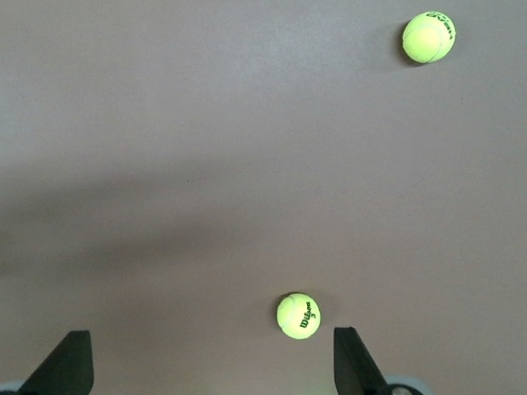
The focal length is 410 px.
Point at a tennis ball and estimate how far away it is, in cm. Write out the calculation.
Pixel: (430, 30)
Endpoints: (411, 20), (445, 54)
Span in the image = √((445 − 411)² + (54 − 20)²) = 48 px
Physical span ≈ 6.5 cm
Depth = focal length × physical span ÷ span in the image = 410 × 6.5 ÷ 48 = 55.5 cm
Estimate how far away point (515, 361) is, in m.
0.711
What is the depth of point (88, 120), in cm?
62.1
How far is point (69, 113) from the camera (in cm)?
61.9
